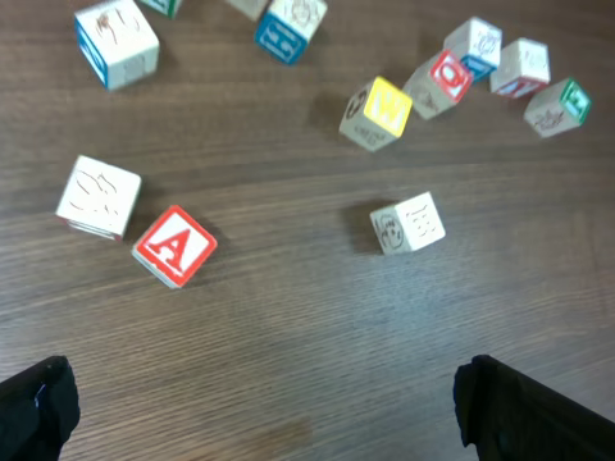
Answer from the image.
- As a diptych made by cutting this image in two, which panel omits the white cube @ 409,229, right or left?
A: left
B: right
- A
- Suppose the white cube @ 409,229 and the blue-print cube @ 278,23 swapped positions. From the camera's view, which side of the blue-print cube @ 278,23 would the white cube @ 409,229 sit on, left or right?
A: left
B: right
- A
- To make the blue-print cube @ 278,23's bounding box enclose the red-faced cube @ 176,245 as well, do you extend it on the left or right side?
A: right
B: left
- B
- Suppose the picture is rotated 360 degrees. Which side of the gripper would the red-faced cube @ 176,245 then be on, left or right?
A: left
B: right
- A
